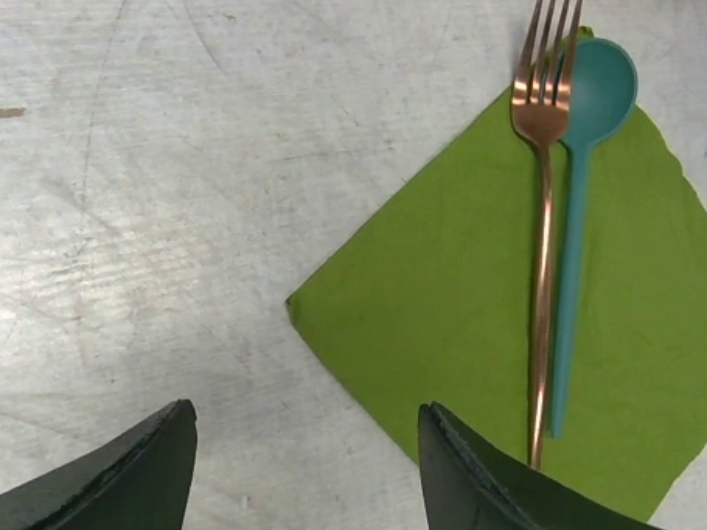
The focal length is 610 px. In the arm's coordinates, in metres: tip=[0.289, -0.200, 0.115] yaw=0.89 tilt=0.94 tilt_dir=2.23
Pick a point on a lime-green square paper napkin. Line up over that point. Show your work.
Lime-green square paper napkin: pixel (414, 314)
Where the gripper would land: (243, 391)
Offset right in the image ≈ 0.072 m
Offset up in the image ≈ 0.033 m
Image right, in the arm's axes = (cos(yaw), sin(yaw)) = (cos(0.89), sin(0.89)) = (0.629, 0.777)
Image up, in the arm's axes = (-sin(yaw), cos(yaw)) = (-0.777, 0.629)
Move = offset right × image right + offset up × image up = 0.072 × (0.629, 0.777) + 0.033 × (-0.777, 0.629) = (0.020, 0.077) m
Goal = tip + move = (0.289, -0.200) + (0.020, 0.077) = (0.309, -0.123) m
Distance to move = √(0.020² + 0.077²) = 0.080 m
Already lined up (within 0.02 m)? 0.080 ≥ 0.02, so no
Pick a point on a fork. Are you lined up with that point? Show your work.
Fork: pixel (541, 87)
Where the gripper would land: (243, 391)
Offset right in the image ≈ 0.129 m
Offset up in the image ≈ 0.136 m
Image right, in the arm's axes = (cos(yaw), sin(yaw)) = (cos(0.89), sin(0.89)) = (0.629, 0.777)
Image up, in the arm's axes = (-sin(yaw), cos(yaw)) = (-0.777, 0.629)
Move = offset right × image right + offset up × image up = 0.129 × (0.629, 0.777) + 0.136 × (-0.777, 0.629) = (-0.025, 0.186) m
Goal = tip + move = (0.289, -0.200) + (-0.025, 0.186) = (0.264, -0.014) m
Distance to move = √((-0.025)² + 0.186²) = 0.188 m
Lined up (within 0.02 m)? 0.188 ≥ 0.02, so no
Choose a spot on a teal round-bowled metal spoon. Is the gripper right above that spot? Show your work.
Teal round-bowled metal spoon: pixel (603, 84)
Where the gripper would land: (243, 391)
Offset right in the image ≈ 0.159 m
Offset up in the image ≈ 0.139 m
Image right, in the arm's axes = (cos(yaw), sin(yaw)) = (cos(0.89), sin(0.89)) = (0.629, 0.777)
Image up, in the arm's axes = (-sin(yaw), cos(yaw)) = (-0.777, 0.629)
Move = offset right × image right + offset up × image up = 0.159 × (0.629, 0.777) + 0.139 × (-0.777, 0.629) = (-0.008, 0.211) m
Goal = tip + move = (0.289, -0.200) + (-0.008, 0.211) = (0.281, 0.011) m
Distance to move = √((-0.008)² + 0.211²) = 0.211 m
Lined up (within 0.02 m)? 0.211 ≥ 0.02, so no
